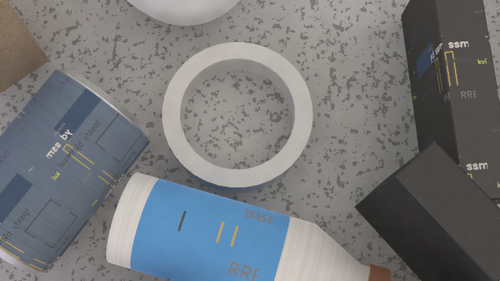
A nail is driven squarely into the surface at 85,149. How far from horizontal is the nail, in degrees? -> 59
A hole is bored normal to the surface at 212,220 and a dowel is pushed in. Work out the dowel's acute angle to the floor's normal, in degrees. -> 22
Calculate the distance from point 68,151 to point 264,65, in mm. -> 142
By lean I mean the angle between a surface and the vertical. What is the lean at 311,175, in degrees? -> 90
